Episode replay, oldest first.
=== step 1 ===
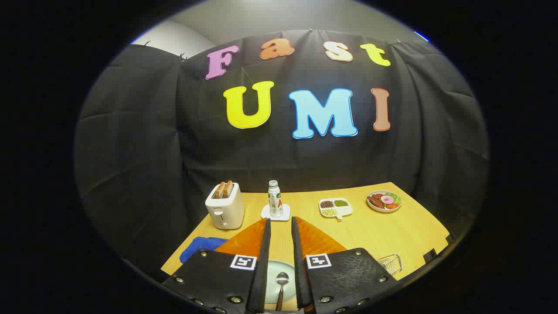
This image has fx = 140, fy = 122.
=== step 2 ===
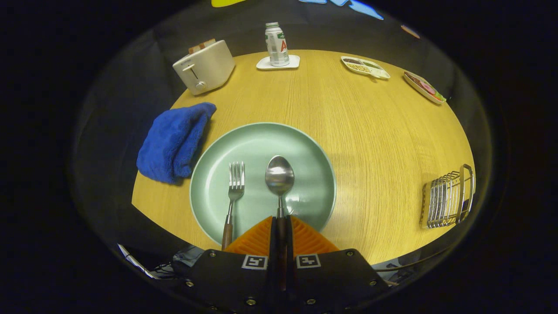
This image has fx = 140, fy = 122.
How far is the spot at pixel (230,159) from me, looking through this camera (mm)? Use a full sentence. The depth of the spot at pixel (230,159) is 203 millimeters.
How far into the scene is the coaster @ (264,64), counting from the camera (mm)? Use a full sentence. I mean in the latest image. Seen from the camera, the coaster @ (264,64) lies at a depth of 352 millimeters.
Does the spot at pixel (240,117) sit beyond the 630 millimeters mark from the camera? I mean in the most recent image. nope
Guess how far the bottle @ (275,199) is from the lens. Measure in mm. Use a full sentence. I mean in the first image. The bottle @ (275,199) appears at a camera distance of 599 millimeters.
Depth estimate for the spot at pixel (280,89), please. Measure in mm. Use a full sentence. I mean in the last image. The range from the camera to the spot at pixel (280,89) is 287 millimeters.
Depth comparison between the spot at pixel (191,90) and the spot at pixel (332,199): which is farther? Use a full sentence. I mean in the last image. Comparing the spot at pixel (332,199) and the spot at pixel (191,90), the more distant object is the spot at pixel (191,90).
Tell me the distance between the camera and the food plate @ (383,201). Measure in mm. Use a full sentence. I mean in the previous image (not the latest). The depth of the food plate @ (383,201) is 593 millimeters.
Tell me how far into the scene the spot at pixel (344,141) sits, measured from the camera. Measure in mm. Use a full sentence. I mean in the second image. From where the picture was taken, the spot at pixel (344,141) is about 208 millimeters away.
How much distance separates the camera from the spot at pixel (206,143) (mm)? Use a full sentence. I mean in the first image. The spot at pixel (206,143) appears at a camera distance of 845 millimeters.
